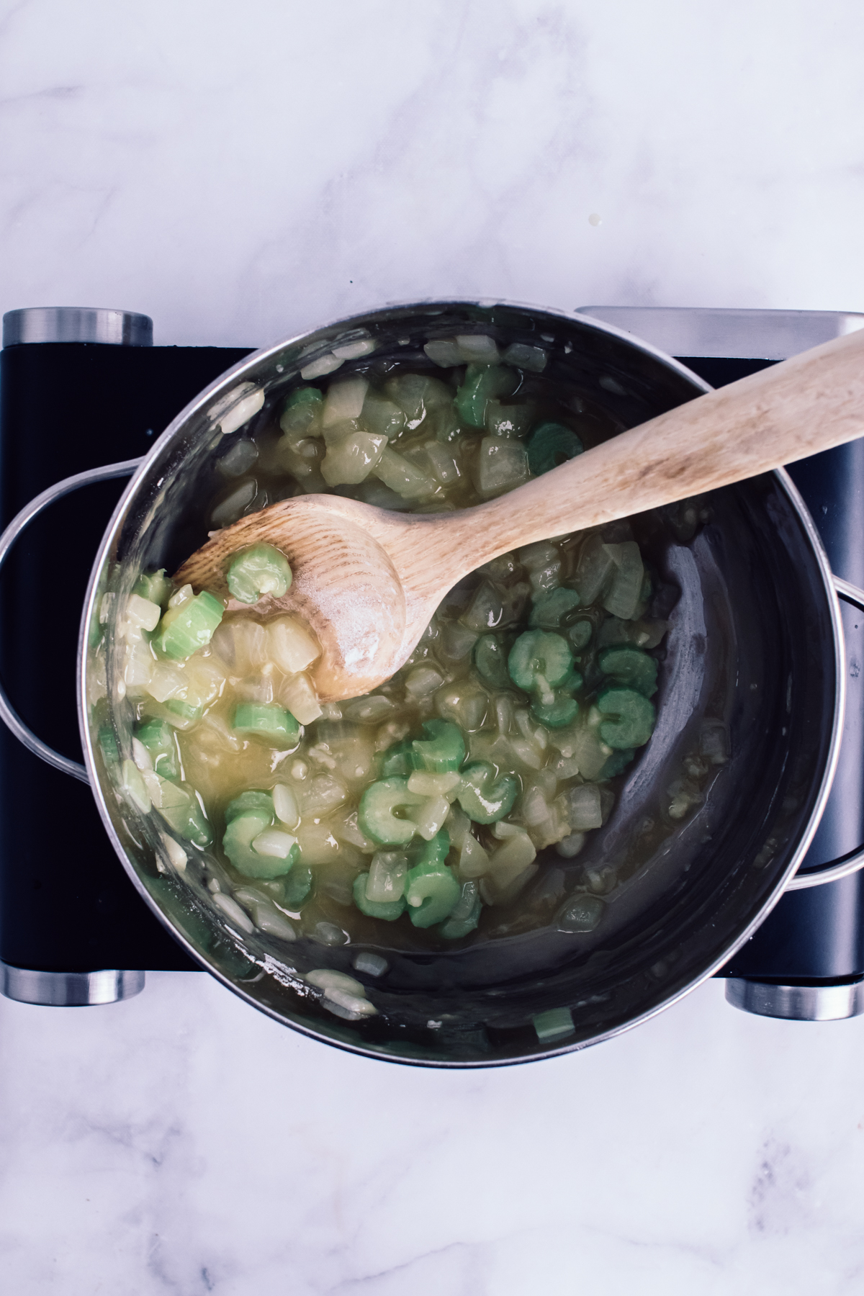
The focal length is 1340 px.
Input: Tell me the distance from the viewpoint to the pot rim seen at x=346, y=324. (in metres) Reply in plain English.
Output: The distance between the lens and the pot rim seen at x=346, y=324 is 0.359 metres.
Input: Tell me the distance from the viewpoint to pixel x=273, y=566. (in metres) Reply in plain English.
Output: The distance between the lens and pixel x=273, y=566 is 0.385 metres.
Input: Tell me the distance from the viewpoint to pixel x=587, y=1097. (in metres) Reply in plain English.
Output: The distance between the lens and pixel x=587, y=1097 is 0.453 metres.
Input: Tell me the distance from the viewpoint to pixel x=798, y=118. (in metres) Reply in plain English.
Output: The distance between the lens and pixel x=798, y=118 is 0.451 metres.
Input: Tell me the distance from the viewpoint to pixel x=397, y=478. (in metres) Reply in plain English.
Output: The distance between the lens and pixel x=397, y=478 is 0.405 metres.
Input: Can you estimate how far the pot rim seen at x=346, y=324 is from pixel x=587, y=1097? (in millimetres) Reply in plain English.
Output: In the real scene, pixel x=587, y=1097 and the pot rim seen at x=346, y=324 are separated by 267 millimetres, point to point.
